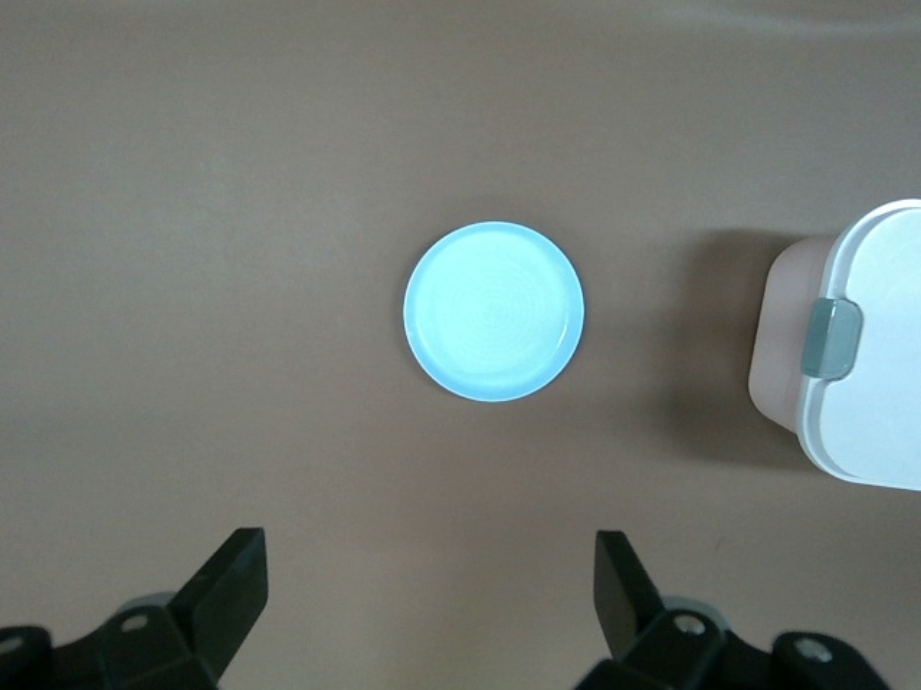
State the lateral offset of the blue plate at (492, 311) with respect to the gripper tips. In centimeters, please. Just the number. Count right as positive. 3.9
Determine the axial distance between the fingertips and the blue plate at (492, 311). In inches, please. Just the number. 17.0
